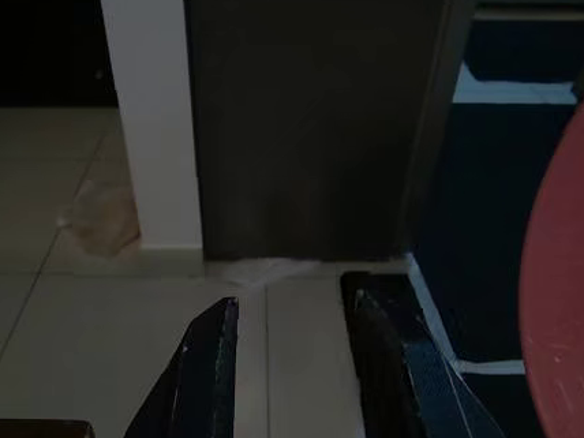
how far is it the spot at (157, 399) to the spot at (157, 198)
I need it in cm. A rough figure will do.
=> 111 centimetres
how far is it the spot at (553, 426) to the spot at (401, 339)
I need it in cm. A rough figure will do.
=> 13 centimetres
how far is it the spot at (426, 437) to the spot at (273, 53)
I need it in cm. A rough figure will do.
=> 98 centimetres
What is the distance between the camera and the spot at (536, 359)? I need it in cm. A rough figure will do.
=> 19 centimetres
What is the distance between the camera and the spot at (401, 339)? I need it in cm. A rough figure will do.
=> 8 centimetres
